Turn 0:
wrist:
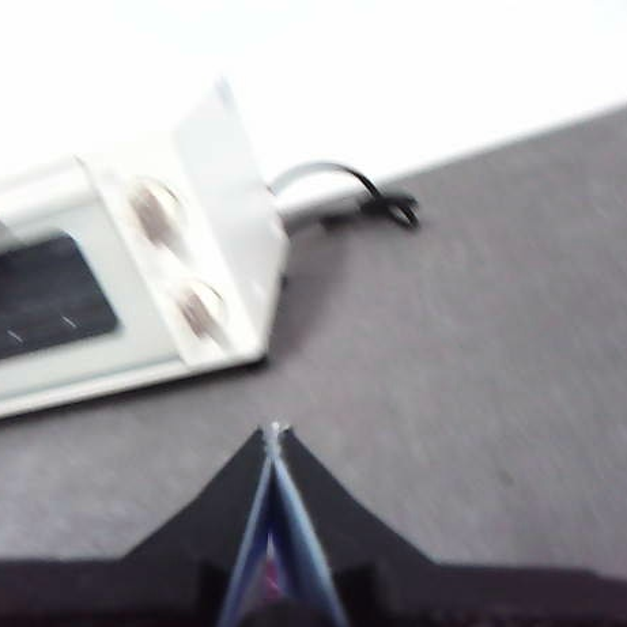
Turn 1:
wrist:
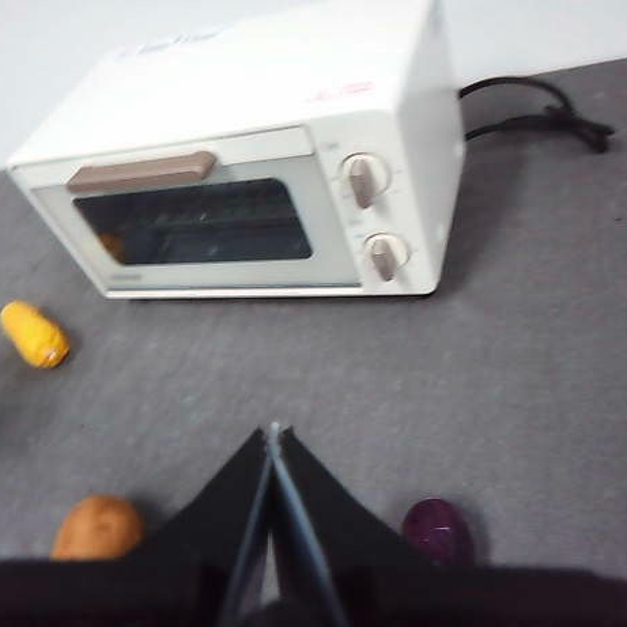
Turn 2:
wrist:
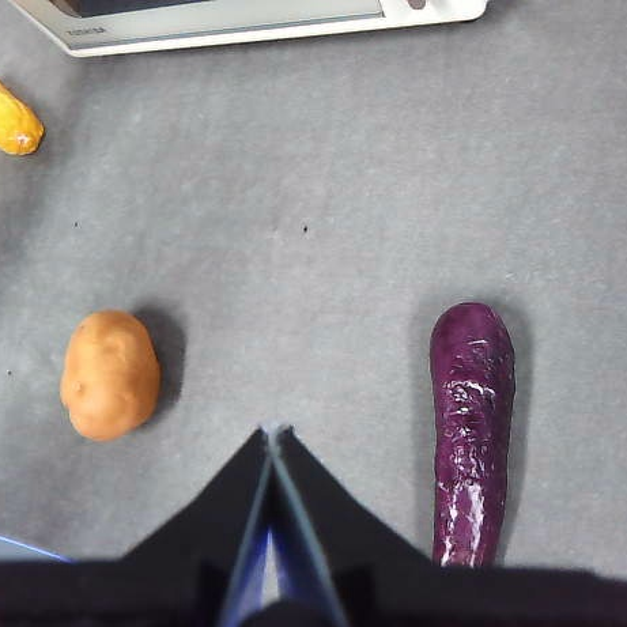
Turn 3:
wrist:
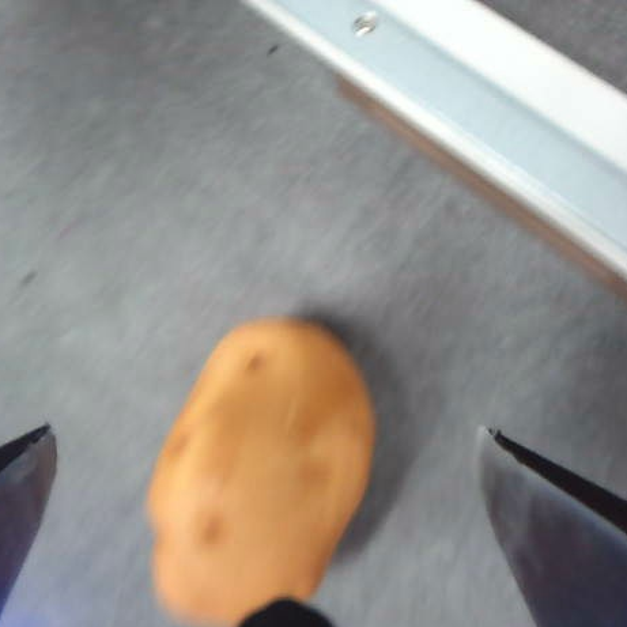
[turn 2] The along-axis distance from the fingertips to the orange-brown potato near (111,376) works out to 24.5 centimetres.
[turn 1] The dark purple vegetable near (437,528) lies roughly 27.2 centimetres from the fingertips.
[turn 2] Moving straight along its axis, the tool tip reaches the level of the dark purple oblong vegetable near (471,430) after 15.4 centimetres.
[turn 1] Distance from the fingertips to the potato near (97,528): 34.6 centimetres.
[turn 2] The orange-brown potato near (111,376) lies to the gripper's left.
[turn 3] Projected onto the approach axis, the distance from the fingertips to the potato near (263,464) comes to 2.7 centimetres.
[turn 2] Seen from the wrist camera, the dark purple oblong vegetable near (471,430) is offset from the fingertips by 9.8 centimetres right.
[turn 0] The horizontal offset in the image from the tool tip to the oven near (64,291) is 15.7 centimetres left.
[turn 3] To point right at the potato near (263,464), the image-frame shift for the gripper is down.
